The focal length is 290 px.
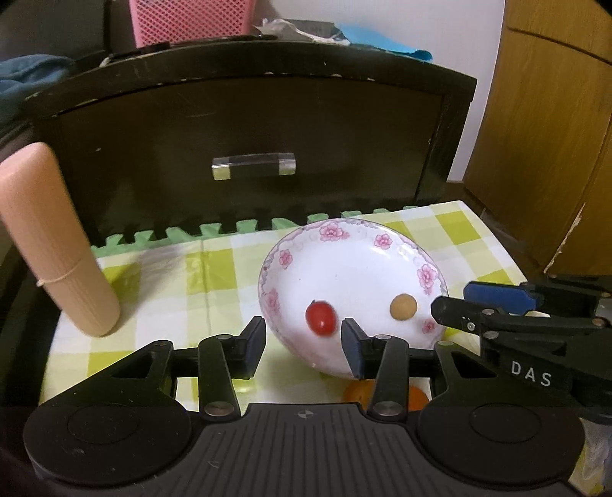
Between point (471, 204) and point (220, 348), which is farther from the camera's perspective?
point (471, 204)

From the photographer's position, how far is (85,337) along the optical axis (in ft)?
0.74

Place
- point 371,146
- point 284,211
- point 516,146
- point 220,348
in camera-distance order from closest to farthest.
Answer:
point 220,348 < point 371,146 < point 284,211 < point 516,146

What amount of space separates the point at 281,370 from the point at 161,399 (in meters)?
0.19

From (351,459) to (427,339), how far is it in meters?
0.22

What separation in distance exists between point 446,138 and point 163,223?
391mm

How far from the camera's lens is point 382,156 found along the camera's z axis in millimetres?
337

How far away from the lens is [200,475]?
0.04 metres

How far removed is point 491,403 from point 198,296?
10.88 inches

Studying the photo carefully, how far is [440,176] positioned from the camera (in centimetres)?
37.1

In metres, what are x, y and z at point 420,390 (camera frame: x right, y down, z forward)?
(0.094, 0.107, 0.202)

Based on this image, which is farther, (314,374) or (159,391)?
(314,374)

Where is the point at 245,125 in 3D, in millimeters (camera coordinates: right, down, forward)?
(-64, -142, 277)

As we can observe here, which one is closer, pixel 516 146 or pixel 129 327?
pixel 129 327

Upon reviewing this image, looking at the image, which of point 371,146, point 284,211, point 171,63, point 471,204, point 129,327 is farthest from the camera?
point 471,204

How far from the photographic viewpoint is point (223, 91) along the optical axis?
244 millimetres

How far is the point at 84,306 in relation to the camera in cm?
19.6

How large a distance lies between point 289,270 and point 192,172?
157mm

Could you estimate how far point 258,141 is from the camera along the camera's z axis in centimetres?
29.3

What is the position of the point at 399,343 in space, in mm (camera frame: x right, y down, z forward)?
(35, 31, 98)

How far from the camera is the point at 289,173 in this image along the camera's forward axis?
0.31 metres

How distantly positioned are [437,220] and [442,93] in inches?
7.07

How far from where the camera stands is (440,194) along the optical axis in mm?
395
